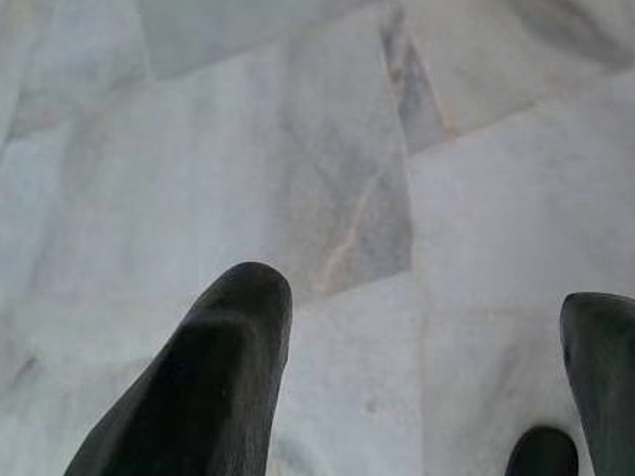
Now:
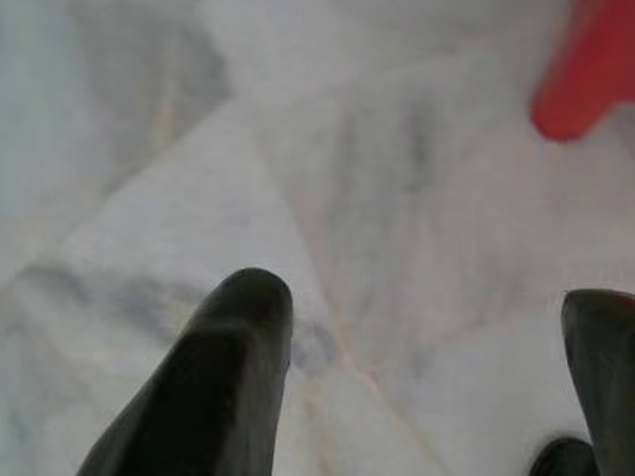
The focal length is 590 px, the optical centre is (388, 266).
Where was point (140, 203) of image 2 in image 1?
hidden
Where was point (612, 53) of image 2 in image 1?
out of view
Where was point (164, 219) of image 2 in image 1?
[296, 372]
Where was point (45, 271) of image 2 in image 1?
hidden
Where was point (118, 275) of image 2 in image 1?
hidden
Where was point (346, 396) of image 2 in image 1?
out of view
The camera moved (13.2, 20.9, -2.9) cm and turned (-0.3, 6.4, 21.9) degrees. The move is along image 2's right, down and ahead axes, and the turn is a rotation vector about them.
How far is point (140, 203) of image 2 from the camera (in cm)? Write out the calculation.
Same point in image 1: hidden, so can't triangulate
Estimated depth ≈ 67.2 cm
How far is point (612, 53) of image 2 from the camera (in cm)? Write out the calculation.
Same point in image 1: out of view, so can't triangulate
Estimated depth ≈ 47.1 cm
